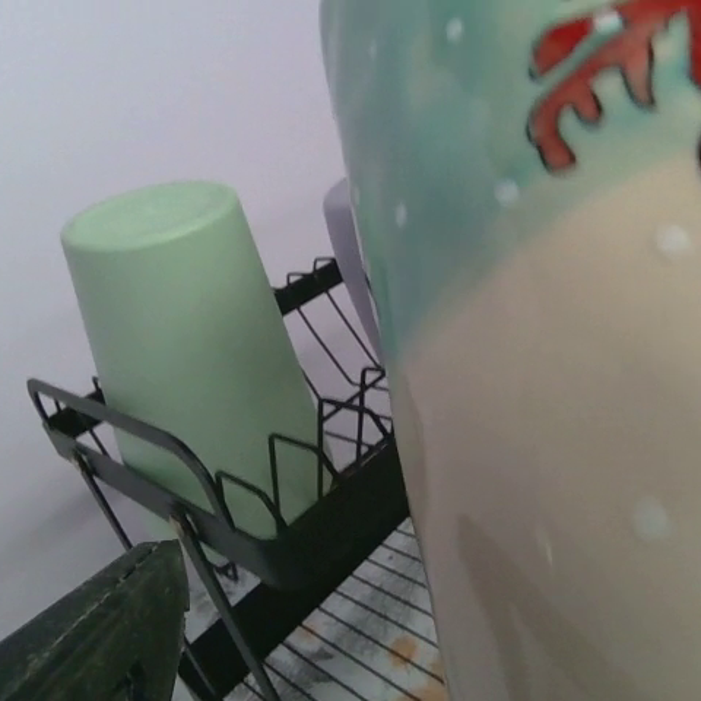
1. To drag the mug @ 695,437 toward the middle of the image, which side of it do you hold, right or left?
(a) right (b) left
b
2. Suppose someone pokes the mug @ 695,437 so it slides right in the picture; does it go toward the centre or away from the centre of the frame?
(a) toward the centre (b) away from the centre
b
